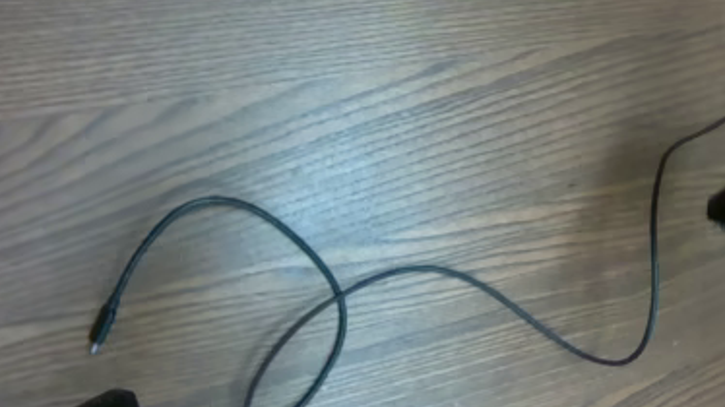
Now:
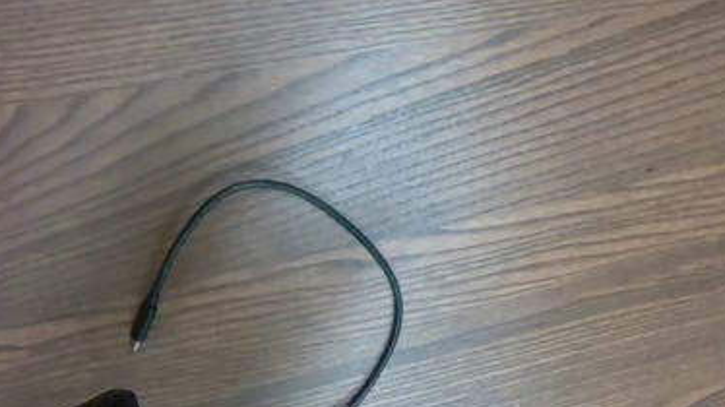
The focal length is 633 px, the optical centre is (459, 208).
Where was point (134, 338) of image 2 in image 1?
[93, 341]
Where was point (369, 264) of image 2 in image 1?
[315, 272]
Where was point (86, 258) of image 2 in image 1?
[49, 266]
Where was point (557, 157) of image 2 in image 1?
[487, 174]
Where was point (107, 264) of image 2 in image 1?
[70, 272]
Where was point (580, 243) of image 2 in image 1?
[511, 251]
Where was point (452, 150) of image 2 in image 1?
[392, 167]
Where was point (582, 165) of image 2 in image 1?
[510, 181]
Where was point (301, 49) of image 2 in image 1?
[254, 78]
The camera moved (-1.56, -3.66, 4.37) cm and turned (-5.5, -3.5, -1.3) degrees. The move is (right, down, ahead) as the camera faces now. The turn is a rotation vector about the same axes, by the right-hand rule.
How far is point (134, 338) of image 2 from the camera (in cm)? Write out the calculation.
In image 1: (93, 341)
Lens distortion: small
Without the rotation = (93, 341) rotated by (5.5, 3.5, 1.3) degrees = (146, 268)
Parallax in y = 268 - 338 = -70 px
Pixels from centre = 268 - 208 = 60 px
Depth = (focal length · move down - pixels from centre · move ahead) / parallax = (633 · (-3.66) - 60 · 4.37) / (-70) = (-2316.78 - 262.2) / (-70) = -2578.98 / (-70) = 36.8 cm
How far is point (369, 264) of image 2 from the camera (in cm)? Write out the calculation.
In image 1: (315, 272)
Lens distortion: small
Without the rotation = (315, 272) rotated by (5.5, 3.5, 1.3) degrees = (355, 208)
Parallax in y = 208 - 264 = -56 px
Pixels from centre = 208 - 208 = 0 px
Depth = (focal length · move down - pixels from centre · move ahead) / parallax = (633 · (-3.66) - 0 · 4.37) / (-56) = (-2316.78 - 0) / (-56) = -2316.78 / (-56) = 41.4 cm
